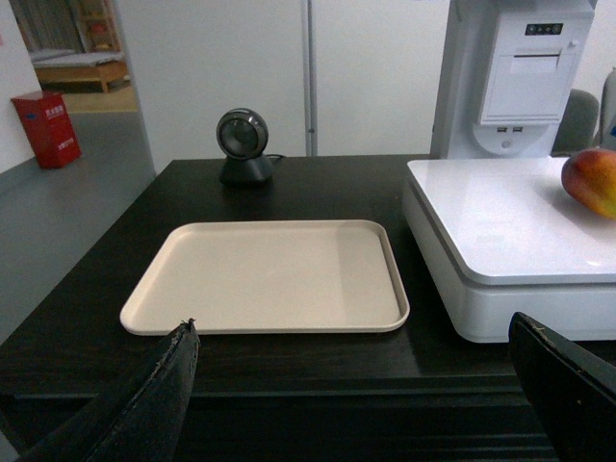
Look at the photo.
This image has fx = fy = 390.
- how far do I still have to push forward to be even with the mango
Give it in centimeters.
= 29.8
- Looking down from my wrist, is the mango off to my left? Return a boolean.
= False
